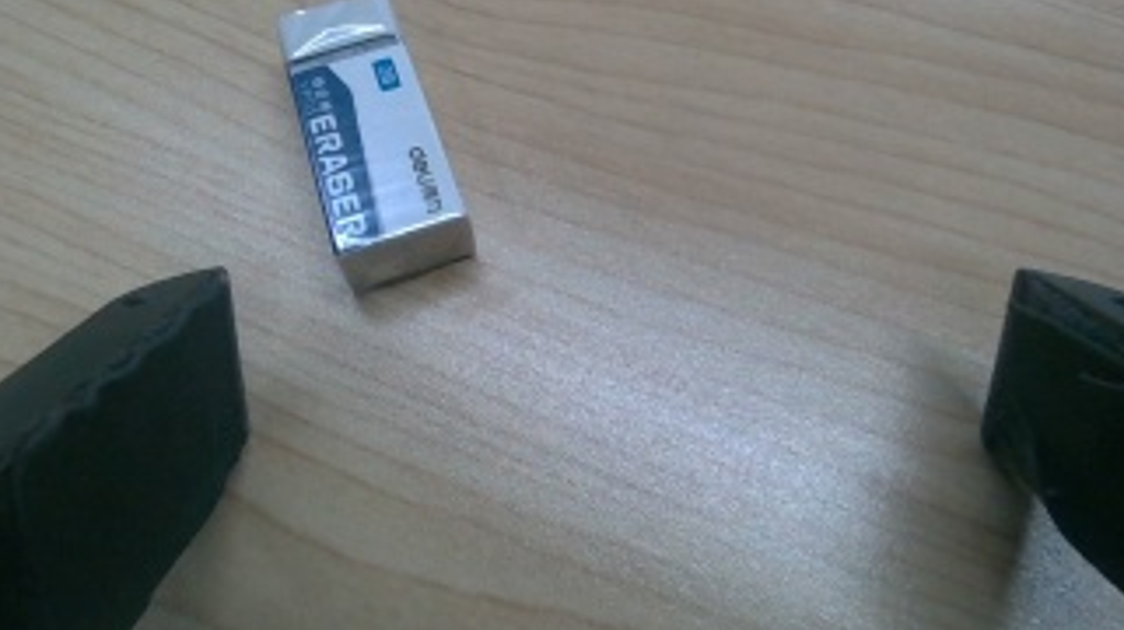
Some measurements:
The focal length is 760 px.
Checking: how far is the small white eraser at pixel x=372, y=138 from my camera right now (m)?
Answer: ~0.104 metres.
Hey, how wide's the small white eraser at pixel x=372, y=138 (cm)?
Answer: ~1.7 centimetres.
